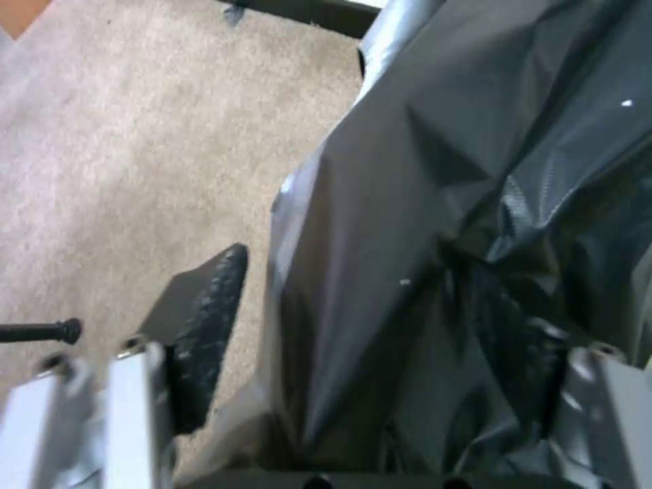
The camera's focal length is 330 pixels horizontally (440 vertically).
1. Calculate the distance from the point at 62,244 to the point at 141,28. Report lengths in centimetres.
50.5 centimetres.
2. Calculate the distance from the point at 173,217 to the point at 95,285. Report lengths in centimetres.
18.7 centimetres.
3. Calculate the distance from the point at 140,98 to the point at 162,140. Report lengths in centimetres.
15.7 centimetres.
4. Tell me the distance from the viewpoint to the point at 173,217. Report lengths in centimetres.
65.7 centimetres.
